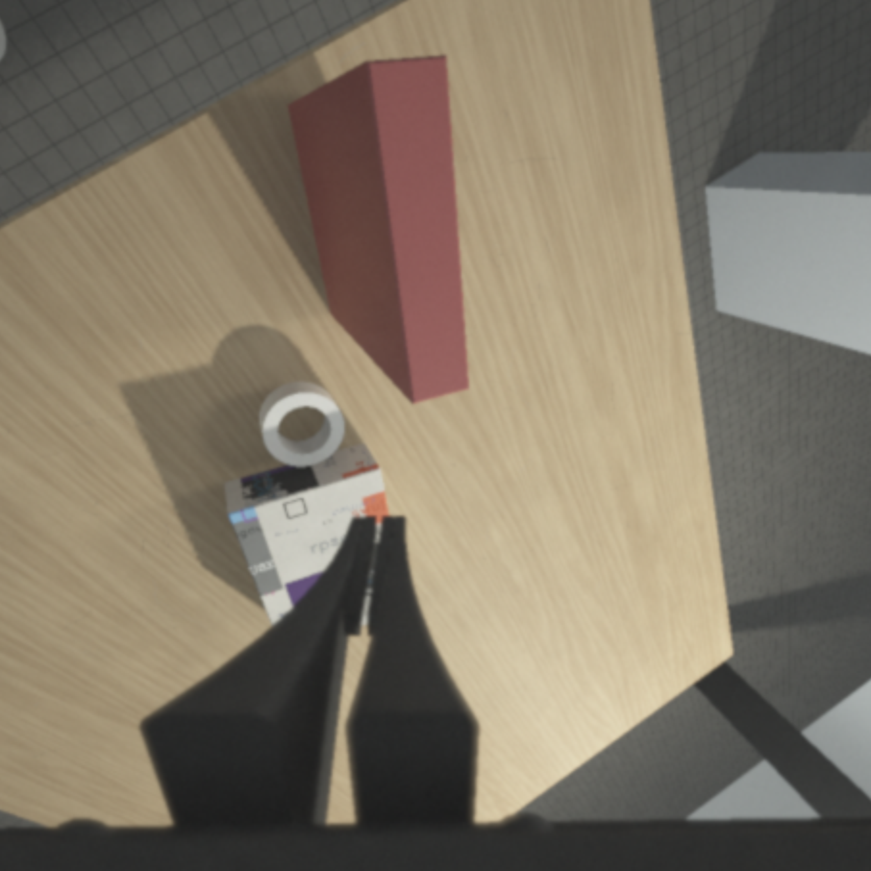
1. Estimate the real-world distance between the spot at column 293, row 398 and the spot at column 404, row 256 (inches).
approximately 6.1 inches
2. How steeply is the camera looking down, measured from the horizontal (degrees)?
approximately 55 deg
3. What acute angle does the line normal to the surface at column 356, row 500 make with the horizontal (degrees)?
approximately 90 deg
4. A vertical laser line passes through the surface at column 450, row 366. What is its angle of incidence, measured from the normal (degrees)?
approximately 0 deg
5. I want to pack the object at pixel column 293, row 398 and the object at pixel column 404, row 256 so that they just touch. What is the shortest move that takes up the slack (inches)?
approximately 1.7 inches
